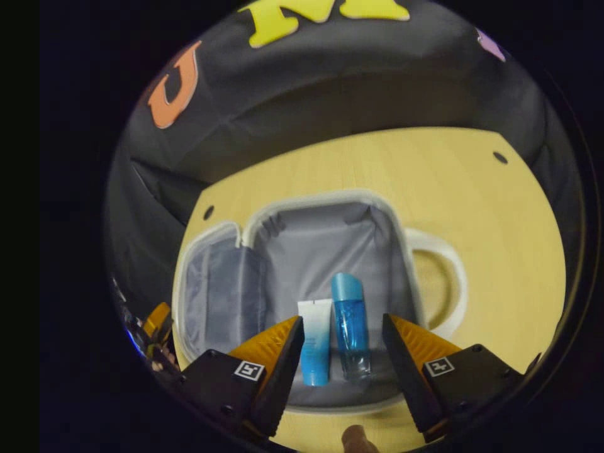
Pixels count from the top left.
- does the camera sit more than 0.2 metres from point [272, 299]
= yes
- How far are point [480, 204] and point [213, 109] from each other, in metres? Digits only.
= 0.680
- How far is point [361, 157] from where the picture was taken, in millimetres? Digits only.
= 412
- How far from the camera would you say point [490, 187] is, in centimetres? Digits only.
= 26.9
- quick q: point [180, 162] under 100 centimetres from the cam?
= yes
